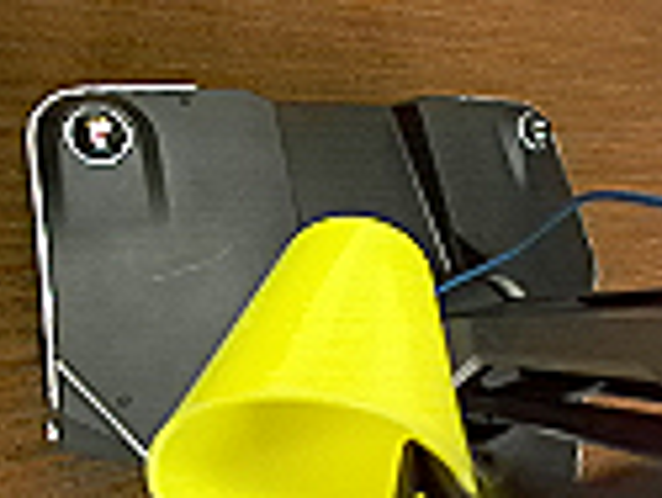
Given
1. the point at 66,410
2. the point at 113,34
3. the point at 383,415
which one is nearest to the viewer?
the point at 383,415

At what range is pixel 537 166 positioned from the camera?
0.654 m

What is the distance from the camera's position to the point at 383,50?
0.755m

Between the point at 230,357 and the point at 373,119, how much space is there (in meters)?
0.556

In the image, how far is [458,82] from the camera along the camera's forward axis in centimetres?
79.5

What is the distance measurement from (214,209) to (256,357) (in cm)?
37.1

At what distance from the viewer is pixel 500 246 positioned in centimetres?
58.6

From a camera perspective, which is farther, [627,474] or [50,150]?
[50,150]

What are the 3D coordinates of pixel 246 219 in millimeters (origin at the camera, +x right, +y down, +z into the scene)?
(-82, -29, 475)

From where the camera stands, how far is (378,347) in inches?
4.56

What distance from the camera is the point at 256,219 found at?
1.570 feet

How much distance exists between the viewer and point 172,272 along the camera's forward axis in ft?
1.434

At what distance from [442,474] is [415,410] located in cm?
1.4

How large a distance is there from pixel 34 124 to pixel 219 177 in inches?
6.21

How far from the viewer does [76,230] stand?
1.372ft

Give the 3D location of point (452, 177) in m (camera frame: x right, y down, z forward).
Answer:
(0.153, -0.090, 0.593)

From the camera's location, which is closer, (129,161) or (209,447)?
(209,447)

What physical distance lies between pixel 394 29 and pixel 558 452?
2.167 ft

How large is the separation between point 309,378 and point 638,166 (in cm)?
109.3

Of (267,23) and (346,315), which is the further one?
(267,23)

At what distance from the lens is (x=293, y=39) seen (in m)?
0.699

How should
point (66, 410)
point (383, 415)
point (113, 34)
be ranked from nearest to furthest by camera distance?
point (383, 415) < point (66, 410) < point (113, 34)

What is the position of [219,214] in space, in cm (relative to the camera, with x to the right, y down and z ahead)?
(-10.6, -3.3, 46.8)
